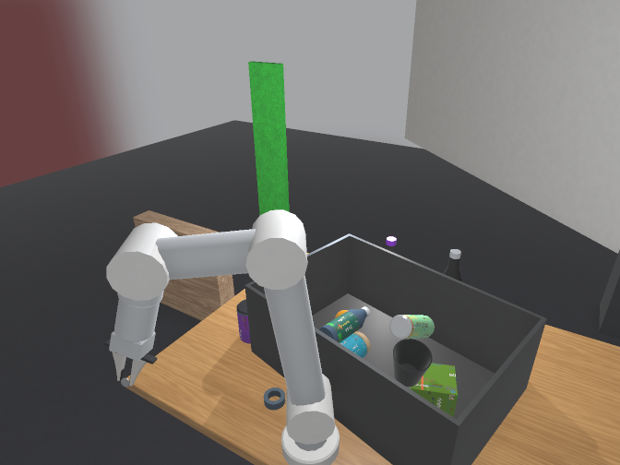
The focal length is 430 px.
Question: From this vantage point, how far off is pixel (515, 320)? Answer in a sentence.
Answer: I'd say 101.1 cm.

Question: Of the two, the can located at (411, 327) and the bottle located at (346, 324), which is closest to the camera? Answer in a sentence.
Answer: The can sits closer.

Question: How far back from the lens is the cup located at (411, 360)? Tell me briefly.
Answer: 99.3 cm.

Question: Given pixel (396, 396) and pixel (147, 275), return the one closer to the camera. Answer in a sentence.
Answer: Pixel (147, 275) is closest.

Question: How far is pixel (376, 332) beyond pixel (356, 423) as seen from the camera? Tell me briefly.
Answer: Looks like 31.7 cm.

Question: Range to pixel (503, 356)? Answer in a sentence.
Answer: It's roughly 106.9 cm from the lens.

Question: How far away does pixel (13, 447) sit from the point where this was shot? Tell me briefly.
Answer: 182.2 cm, roughly.

Question: what is distance between the cup located at (411, 360) and the bottle located at (346, 324)
Tell me briefly.
Answer: About 19.8 cm.

